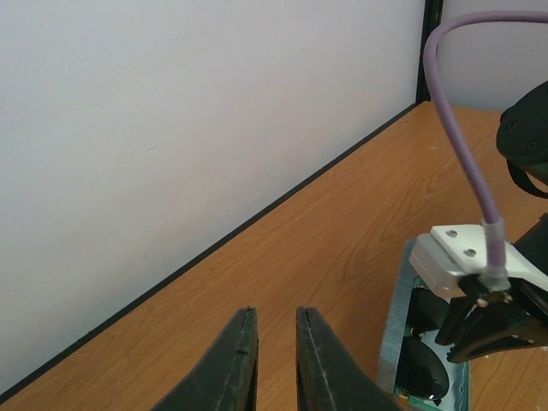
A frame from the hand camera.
please estimate depth for the case at (392,334)
I need it in m. Answer in a sentence.

Relative to the camera, the case at (392,334) sits at a depth of 0.303 metres.

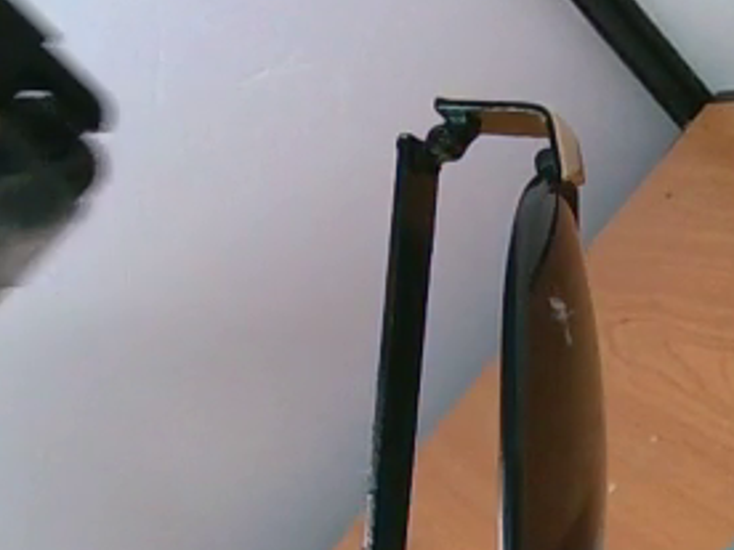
please estimate depth for pixel (509,33)
I need it in m. Answer in a sentence.

Relative to the camera, pixel (509,33) sits at a depth of 0.795 metres.

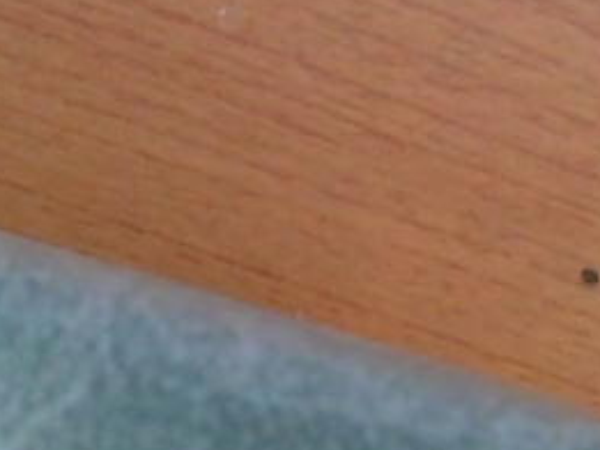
please estimate depth for pixel (375,249)
I need it in m. Answer in a sentence.

Relative to the camera, pixel (375,249) sits at a depth of 0.116 metres.

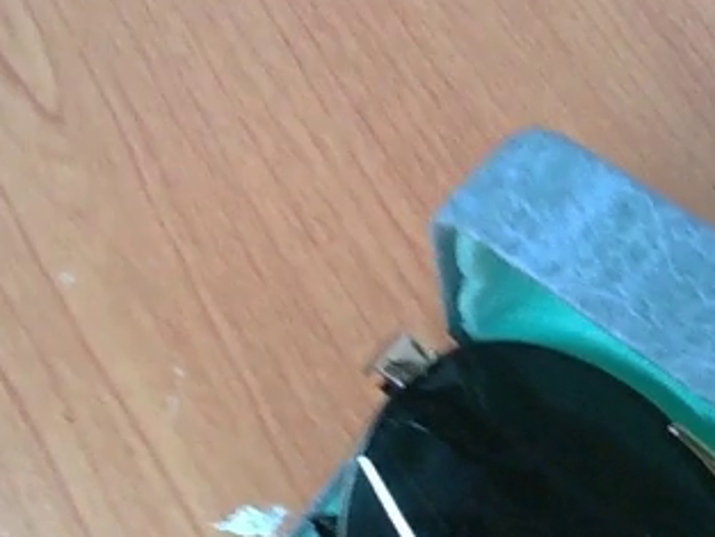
please estimate depth for the black sunglasses at (563,492)
I need it in m. Answer in a sentence.

Relative to the camera, the black sunglasses at (563,492) sits at a depth of 0.134 metres.

